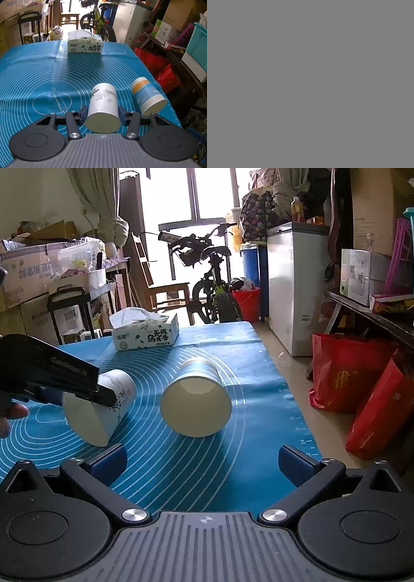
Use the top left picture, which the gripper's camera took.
Using depth, how far is the tissue box at (85,44) from the blue mat at (38,72)?
[A] 92.3 cm
[B] 54.4 cm
[C] 32.0 cm
[D] 18.9 cm
D

distance from camera to the spot at pixel (140,69)?
[A] 19.0 cm
[B] 34.9 cm
[C] 10.3 cm
B

Check if the tissue box at (85,44) is closer to camera than the blue mat at (38,72).
[A] No
[B] Yes
A

How much distance separates the camera from the spot at pixel (112,34)?
[A] 58.6 cm
[B] 31.4 cm
A

Judging from the image, how far is the spot at pixel (112,34) from the spot at pixel (90,59)?
[A] 11.8 cm
[B] 38.0 cm
[C] 6.6 cm
[D] 21.2 cm
B

